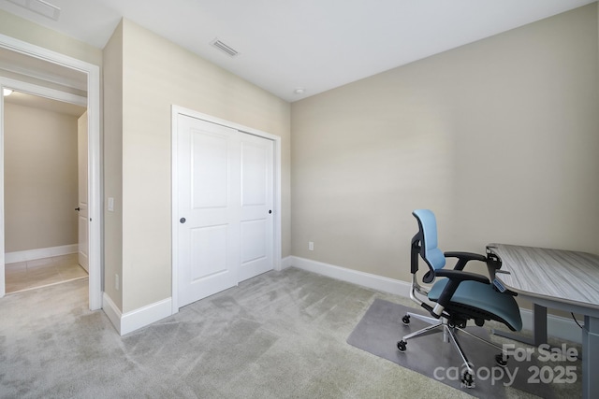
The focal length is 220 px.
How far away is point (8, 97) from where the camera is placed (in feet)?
11.9

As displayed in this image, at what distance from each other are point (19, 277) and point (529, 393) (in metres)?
5.66

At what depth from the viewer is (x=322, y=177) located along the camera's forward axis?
3443 millimetres

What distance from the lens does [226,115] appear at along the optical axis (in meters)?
2.82

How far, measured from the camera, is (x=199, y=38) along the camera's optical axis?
224cm

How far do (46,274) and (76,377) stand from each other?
2.86 metres

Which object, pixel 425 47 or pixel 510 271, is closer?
pixel 510 271

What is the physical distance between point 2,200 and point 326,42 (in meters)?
3.91

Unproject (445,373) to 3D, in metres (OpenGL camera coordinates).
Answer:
(1.01, -1.21, -1.55)

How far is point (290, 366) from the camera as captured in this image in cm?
162

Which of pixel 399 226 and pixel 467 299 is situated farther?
pixel 399 226

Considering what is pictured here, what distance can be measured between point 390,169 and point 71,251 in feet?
20.2

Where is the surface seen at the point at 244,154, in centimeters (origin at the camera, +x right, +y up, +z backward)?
(-77, 63, -313)

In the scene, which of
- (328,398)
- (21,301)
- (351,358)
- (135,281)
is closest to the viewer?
(328,398)

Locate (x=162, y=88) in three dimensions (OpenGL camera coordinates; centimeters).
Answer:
(-136, 111, -222)

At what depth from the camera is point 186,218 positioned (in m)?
2.47

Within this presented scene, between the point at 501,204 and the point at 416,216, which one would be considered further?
the point at 501,204

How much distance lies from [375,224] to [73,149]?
19.5 ft

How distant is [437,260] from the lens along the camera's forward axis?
73.2 inches

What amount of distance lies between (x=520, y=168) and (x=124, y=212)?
364cm

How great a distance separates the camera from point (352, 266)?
10.3ft

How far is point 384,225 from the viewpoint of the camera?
2.86m

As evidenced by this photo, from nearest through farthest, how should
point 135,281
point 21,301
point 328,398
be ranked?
point 328,398, point 135,281, point 21,301
